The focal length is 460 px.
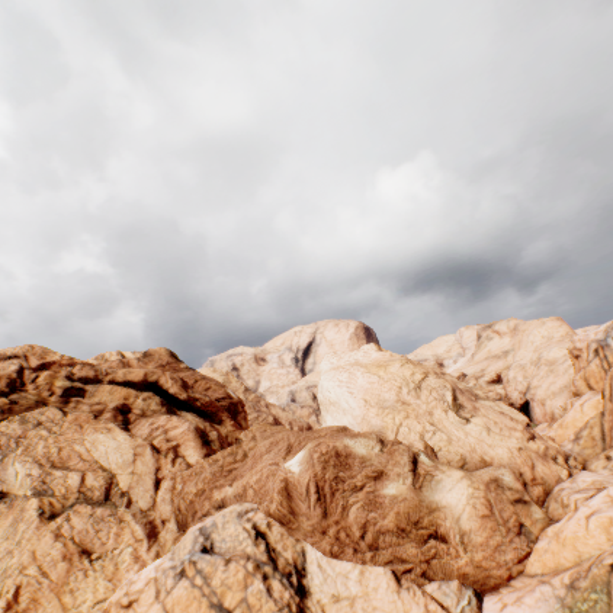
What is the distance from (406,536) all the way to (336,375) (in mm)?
18292

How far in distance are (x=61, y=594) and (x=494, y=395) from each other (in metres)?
64.4

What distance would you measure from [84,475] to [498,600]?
28.9 meters

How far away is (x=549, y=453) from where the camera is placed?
118ft

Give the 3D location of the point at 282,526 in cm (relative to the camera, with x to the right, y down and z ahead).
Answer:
(-142, 1387, 2800)

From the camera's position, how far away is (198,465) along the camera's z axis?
37.8m

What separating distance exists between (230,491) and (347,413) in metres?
12.9

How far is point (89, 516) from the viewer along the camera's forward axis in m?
31.4

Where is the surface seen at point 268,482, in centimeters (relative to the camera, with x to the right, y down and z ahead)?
(-239, 1159, 2942)

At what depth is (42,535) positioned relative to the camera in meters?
29.5

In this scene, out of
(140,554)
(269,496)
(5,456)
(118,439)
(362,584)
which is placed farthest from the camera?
(118,439)

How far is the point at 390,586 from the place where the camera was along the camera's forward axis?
25208mm

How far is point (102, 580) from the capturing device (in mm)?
28759

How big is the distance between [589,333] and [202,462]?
51304mm

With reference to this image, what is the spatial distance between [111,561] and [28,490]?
24.9ft

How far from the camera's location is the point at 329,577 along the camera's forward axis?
2600 cm

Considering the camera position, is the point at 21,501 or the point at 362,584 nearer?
the point at 362,584

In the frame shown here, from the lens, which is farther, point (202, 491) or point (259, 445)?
point (259, 445)

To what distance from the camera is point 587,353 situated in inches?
2243

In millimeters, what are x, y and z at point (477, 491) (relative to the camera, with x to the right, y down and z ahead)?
(11121, 12142, 28113)

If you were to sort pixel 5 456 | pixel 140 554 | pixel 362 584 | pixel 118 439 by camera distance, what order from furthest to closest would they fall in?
1. pixel 118 439
2. pixel 5 456
3. pixel 140 554
4. pixel 362 584

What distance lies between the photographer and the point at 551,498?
30.4 m

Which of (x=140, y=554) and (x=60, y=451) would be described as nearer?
(x=140, y=554)
